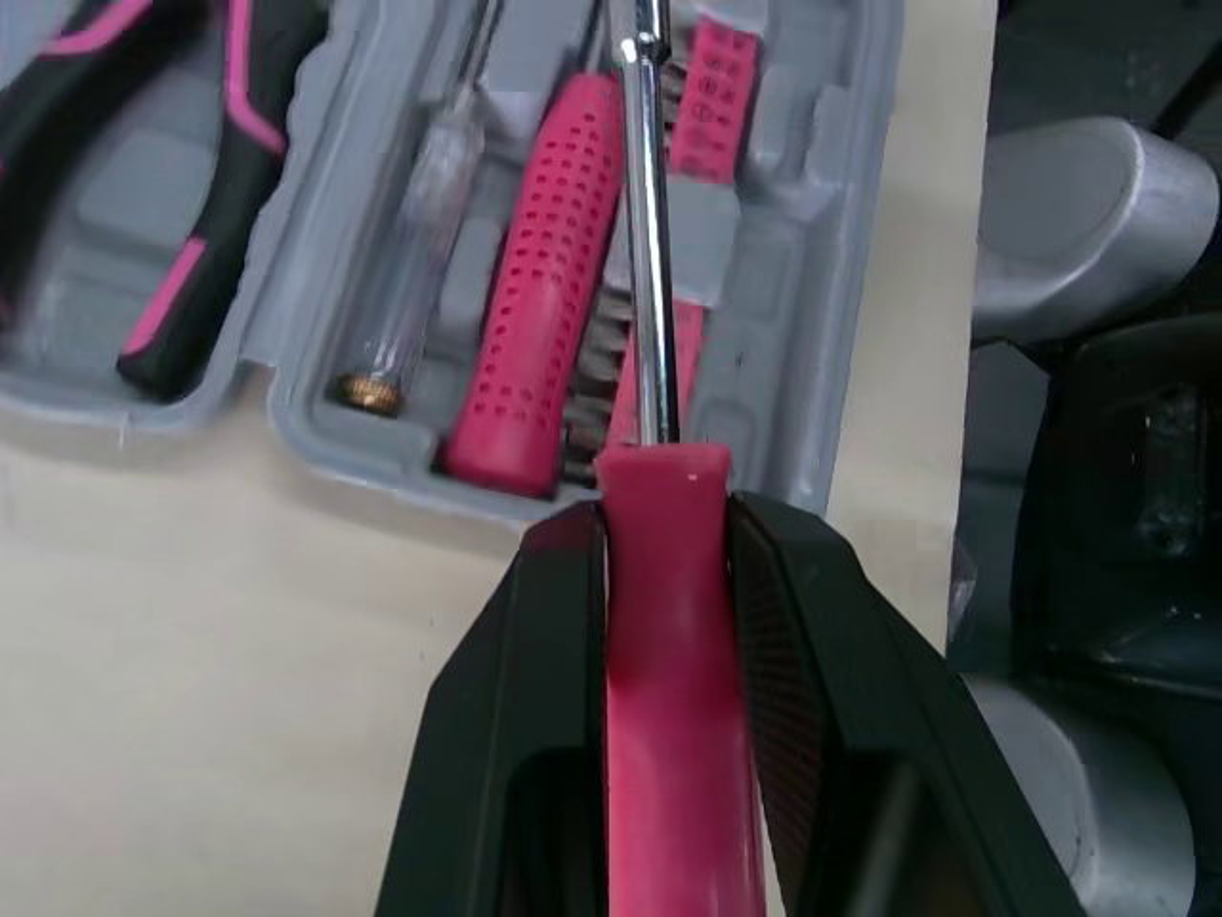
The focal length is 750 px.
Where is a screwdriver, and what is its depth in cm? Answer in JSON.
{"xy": [405, 287], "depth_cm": 17.0}
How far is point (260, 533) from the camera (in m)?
0.168
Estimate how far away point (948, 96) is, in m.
0.219
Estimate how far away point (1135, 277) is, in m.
0.303
